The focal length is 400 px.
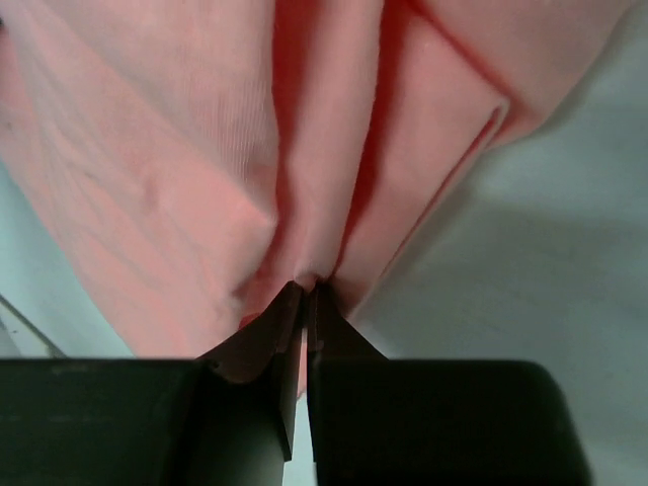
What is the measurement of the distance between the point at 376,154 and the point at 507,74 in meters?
0.038

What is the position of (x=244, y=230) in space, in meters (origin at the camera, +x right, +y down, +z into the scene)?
(-0.030, -0.007, 0.151)

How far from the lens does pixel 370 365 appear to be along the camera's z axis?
0.111ft

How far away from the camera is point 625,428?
0.371ft

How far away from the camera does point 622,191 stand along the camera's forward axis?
0.286 ft

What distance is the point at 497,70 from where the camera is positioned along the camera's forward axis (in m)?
0.087

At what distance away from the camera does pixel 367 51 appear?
94mm

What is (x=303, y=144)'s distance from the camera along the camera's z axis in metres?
0.120

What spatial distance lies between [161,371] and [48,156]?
281 mm

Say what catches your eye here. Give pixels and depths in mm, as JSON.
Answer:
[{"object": "cloth", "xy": [203, 152], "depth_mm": 150}]

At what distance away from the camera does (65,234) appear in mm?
290

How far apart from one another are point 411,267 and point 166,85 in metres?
0.107

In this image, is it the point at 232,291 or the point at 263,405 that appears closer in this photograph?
the point at 263,405

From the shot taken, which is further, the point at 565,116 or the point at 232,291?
the point at 232,291

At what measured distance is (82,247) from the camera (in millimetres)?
279

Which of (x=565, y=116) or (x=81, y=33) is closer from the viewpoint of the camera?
(x=565, y=116)

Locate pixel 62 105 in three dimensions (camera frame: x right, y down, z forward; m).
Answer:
(-0.138, -0.075, 0.206)

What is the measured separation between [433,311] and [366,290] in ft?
0.078
